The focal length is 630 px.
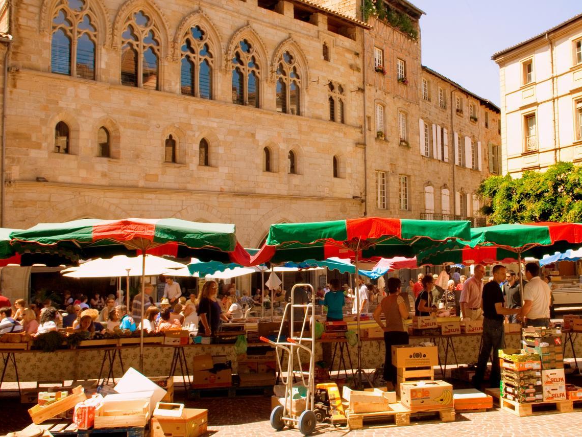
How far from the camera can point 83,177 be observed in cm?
1957

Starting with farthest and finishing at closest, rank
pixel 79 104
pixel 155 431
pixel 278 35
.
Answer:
pixel 278 35 > pixel 79 104 > pixel 155 431

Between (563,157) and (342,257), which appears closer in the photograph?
(342,257)

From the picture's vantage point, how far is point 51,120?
62.8 feet

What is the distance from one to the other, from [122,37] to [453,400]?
17.1 m

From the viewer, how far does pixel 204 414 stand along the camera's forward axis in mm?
7202

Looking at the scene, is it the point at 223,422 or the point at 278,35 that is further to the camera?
the point at 278,35

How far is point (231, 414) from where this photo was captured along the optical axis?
803 cm

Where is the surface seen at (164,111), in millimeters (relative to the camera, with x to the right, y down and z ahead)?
(-4259, -3600, 21326)

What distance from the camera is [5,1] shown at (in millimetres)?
18981

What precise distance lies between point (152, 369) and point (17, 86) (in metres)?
12.2

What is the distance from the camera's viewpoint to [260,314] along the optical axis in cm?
2057

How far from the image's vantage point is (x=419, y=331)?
32.8 feet

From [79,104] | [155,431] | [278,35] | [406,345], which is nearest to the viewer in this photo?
[155,431]

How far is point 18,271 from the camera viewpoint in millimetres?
18291

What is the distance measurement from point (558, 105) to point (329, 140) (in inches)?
372

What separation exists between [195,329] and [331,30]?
61.3ft

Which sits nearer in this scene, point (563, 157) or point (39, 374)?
point (39, 374)

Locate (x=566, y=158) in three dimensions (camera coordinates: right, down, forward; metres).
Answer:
(11.04, -2.41, 25.40)

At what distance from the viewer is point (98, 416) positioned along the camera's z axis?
6.58 m

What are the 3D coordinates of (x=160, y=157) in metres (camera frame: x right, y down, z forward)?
(-4.36, -2.03, 21.17)

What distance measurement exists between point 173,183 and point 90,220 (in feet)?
42.5

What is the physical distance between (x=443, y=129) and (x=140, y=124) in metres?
18.9
